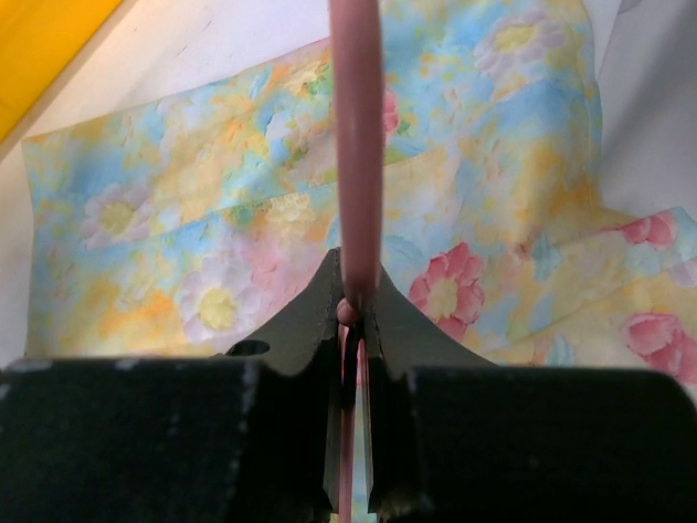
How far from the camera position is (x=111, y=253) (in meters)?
0.295

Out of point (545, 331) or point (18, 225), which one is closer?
point (545, 331)

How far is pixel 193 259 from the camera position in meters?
0.281

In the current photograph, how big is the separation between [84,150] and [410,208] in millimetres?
246

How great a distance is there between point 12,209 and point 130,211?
0.300 feet

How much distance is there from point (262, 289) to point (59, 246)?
161mm

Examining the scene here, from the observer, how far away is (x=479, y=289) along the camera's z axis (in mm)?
224

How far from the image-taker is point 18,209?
310mm

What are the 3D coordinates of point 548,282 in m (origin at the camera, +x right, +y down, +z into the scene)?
(0.106, 0.011, 0.221)

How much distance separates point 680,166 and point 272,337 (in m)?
0.297

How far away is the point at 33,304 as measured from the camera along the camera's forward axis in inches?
11.37

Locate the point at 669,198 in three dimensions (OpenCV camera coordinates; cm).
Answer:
(19.6, -3.8, 25.1)

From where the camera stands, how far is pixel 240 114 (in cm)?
31.5

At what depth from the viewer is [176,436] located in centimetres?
3.4

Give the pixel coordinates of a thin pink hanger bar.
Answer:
(358, 138)

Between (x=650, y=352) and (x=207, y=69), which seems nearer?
(x=650, y=352)

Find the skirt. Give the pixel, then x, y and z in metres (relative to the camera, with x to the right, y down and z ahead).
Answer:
(214, 216), at (-0.091, -0.031, 0.293)

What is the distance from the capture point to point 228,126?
31.4cm

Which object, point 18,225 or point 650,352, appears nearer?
point 650,352
